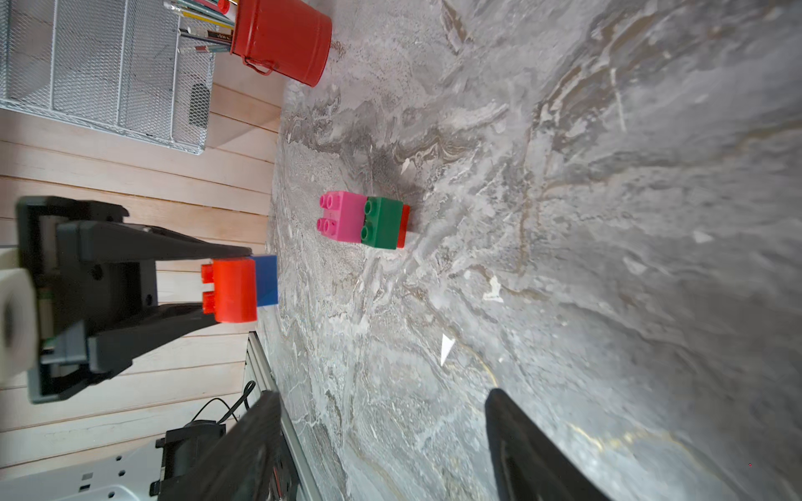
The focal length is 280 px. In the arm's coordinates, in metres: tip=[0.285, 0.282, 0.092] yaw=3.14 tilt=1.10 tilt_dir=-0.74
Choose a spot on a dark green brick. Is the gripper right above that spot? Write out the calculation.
Dark green brick: pixel (384, 223)
Going straight down, the gripper lands at: (518, 374)
Offset right in the picture ≈ -0.072 m
Offset up in the picture ≈ 0.083 m
Picture right, in the arm's axes = (cos(yaw), sin(yaw)) = (cos(3.14), sin(3.14)) = (-1.000, 0.002)
Picture up, in the arm's axes = (-sin(yaw), cos(yaw)) = (-0.002, -1.000)
Move = offset right × picture right + offset up × picture up = -0.072 × (-1.000, 0.002) + 0.083 × (-0.002, -1.000) = (0.072, -0.083) m
Target = tip + move = (0.285, 0.282) + (0.072, -0.083) = (0.357, 0.199) m
Distance to move = √(0.072² + (-0.083)²) = 0.110 m
Lined up (within 0.02 m)? 0.110 ≥ 0.02, so no
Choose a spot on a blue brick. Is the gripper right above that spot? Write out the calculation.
Blue brick: pixel (265, 279)
Going straight down, the gripper lands at: (518, 374)
Offset right in the picture ≈ -0.103 m
Offset up in the picture ≈ 0.045 m
Picture right, in the arm's axes = (cos(yaw), sin(yaw)) = (cos(3.14), sin(3.14)) = (-1.000, 0.002)
Picture up, in the arm's axes = (-sin(yaw), cos(yaw)) = (-0.002, -1.000)
Move = offset right × picture right + offset up × picture up = -0.103 × (-1.000, 0.002) + 0.045 × (-0.002, -1.000) = (0.103, -0.045) m
Target = tip + move = (0.285, 0.282) + (0.103, -0.045) = (0.388, 0.237) m
Distance to move = √(0.103² + (-0.045)²) = 0.112 m
Lined up (within 0.02 m)? 0.112 ≥ 0.02, so no
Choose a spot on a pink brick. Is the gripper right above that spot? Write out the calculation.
Pink brick: pixel (343, 216)
Going straight down, the gripper lands at: (518, 374)
Offset right in the picture ≈ -0.085 m
Offset up in the picture ≈ 0.086 m
Picture right, in the arm's axes = (cos(yaw), sin(yaw)) = (cos(3.14), sin(3.14)) = (-1.000, 0.002)
Picture up, in the arm's axes = (-sin(yaw), cos(yaw)) = (-0.002, -1.000)
Move = offset right × picture right + offset up × picture up = -0.085 × (-1.000, 0.002) + 0.086 × (-0.002, -1.000) = (0.085, -0.086) m
Target = tip + move = (0.285, 0.282) + (0.085, -0.086) = (0.370, 0.196) m
Distance to move = √(0.085² + (-0.086)²) = 0.121 m
Lined up (within 0.02 m)? 0.121 ≥ 0.02, so no
